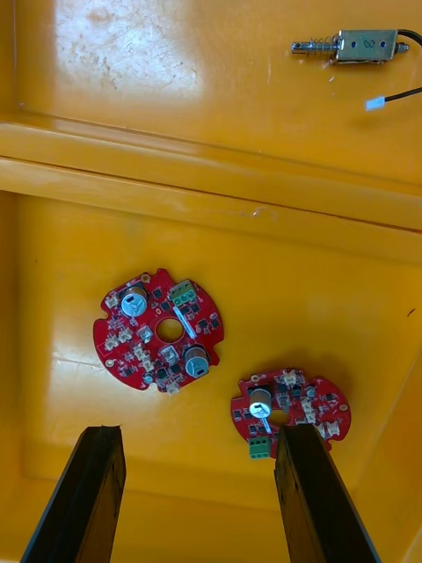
Input: Is it the spot at (15, 523) or the spot at (389, 281) that's closer to the camera?
Output: the spot at (389, 281)
Input: Is it the spot at (40, 397) or the spot at (23, 266) that's closer to the camera?
Output: the spot at (23, 266)
Input: Is it the spot at (288, 127) or the spot at (374, 347) that's closer to the camera?
Output: the spot at (288, 127)
